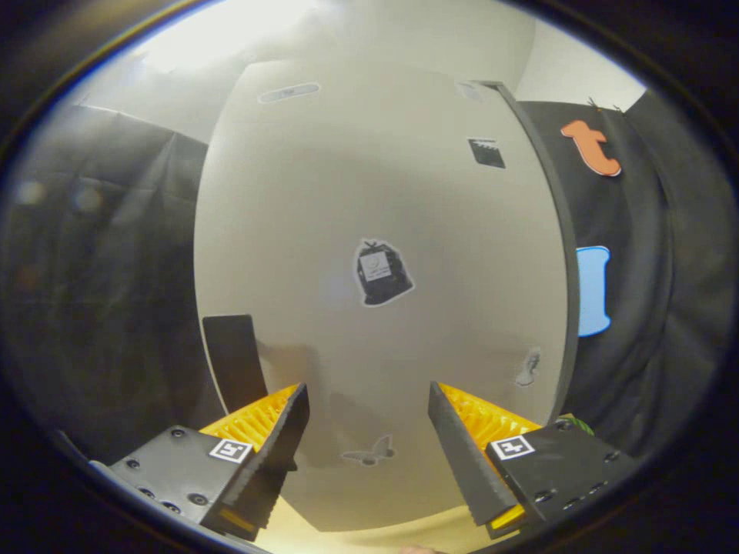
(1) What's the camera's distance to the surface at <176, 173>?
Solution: Around 52.9 cm.
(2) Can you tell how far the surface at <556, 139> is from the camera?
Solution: Around 53.4 cm.
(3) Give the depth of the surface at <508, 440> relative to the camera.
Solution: Around 6.3 cm.
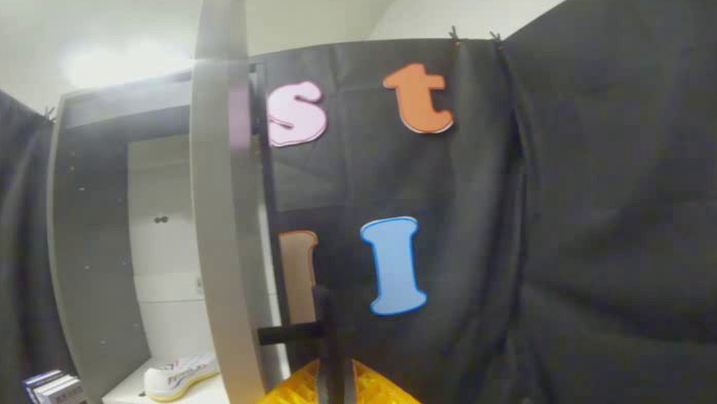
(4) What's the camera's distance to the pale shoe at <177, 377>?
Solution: Around 42.6 cm.
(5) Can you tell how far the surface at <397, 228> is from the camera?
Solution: Around 90.9 cm.
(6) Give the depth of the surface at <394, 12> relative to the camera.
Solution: Around 204.0 cm.
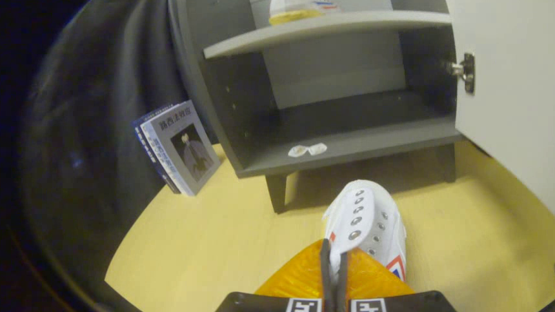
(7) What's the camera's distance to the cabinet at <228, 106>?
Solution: Around 30.0 cm.
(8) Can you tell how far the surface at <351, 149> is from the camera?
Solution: Around 26.7 cm.
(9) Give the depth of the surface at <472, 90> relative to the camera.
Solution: Around 16.3 cm.
